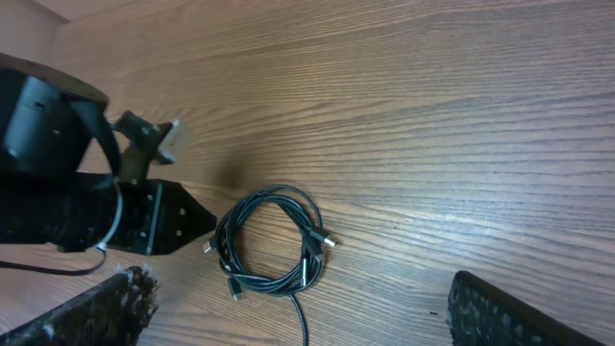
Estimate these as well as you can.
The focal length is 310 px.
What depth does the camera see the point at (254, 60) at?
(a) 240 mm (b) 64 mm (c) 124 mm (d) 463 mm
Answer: d
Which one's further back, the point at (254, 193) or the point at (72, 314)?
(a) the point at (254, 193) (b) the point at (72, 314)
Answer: a
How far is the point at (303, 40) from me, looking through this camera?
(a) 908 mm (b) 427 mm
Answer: b
